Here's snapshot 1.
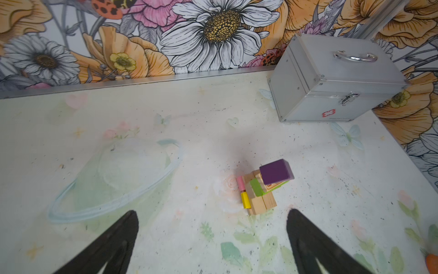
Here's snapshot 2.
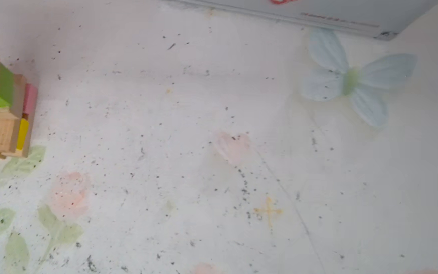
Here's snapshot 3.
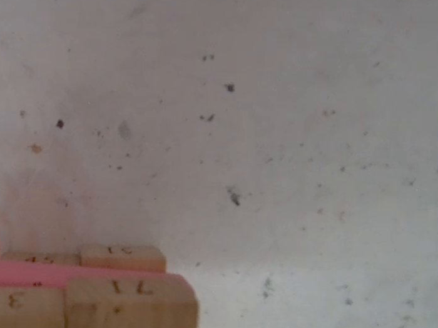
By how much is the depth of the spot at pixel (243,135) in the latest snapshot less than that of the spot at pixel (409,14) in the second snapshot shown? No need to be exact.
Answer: 23 cm
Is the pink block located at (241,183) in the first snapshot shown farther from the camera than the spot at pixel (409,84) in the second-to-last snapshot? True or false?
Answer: False
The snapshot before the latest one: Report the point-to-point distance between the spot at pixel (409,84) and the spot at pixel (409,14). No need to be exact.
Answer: 7 cm
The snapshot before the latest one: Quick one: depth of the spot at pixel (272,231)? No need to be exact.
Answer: 36 cm
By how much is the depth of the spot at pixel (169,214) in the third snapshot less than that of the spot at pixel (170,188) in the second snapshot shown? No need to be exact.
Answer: 21 cm
